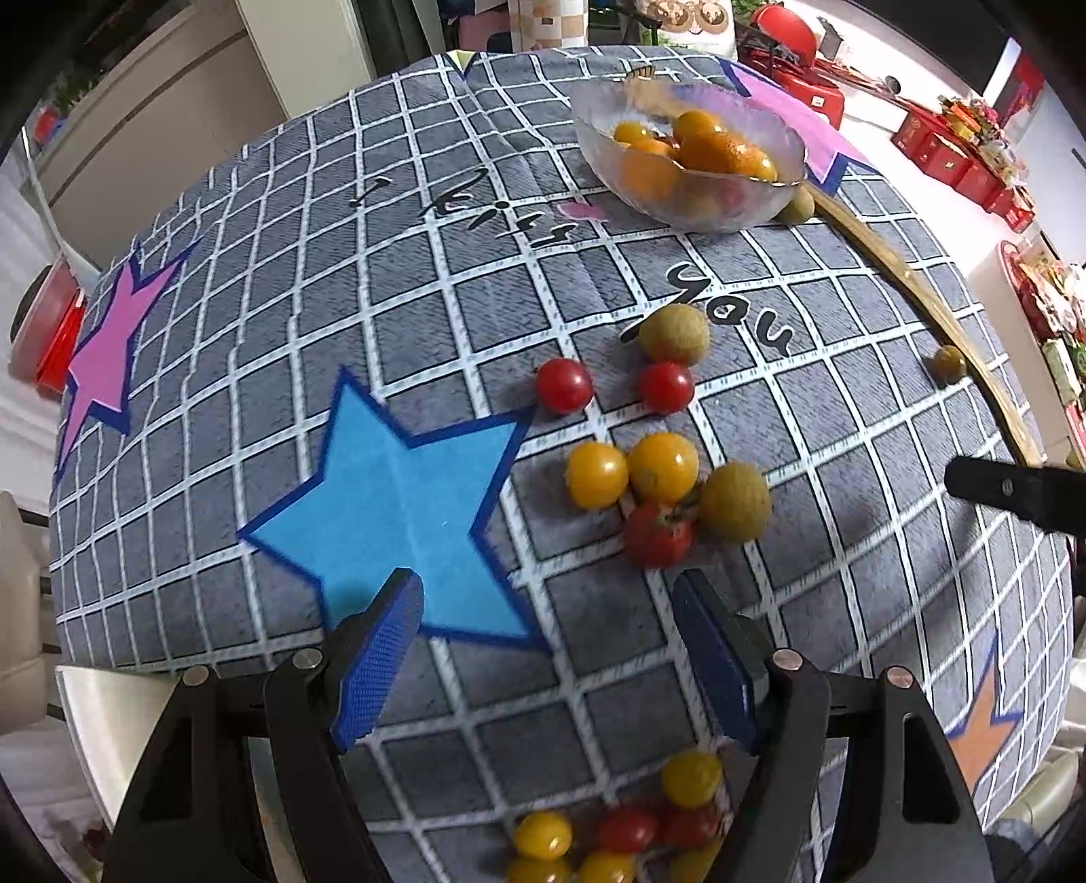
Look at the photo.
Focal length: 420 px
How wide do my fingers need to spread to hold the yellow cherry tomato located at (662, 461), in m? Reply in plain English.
0.023 meters
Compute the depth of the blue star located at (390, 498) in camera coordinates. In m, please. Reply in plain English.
It's roughly 0.148 meters from the lens.
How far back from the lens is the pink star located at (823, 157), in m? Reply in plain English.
The depth is 0.204 meters.
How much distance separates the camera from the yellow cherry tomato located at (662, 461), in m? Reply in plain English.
Maybe 0.130 meters.
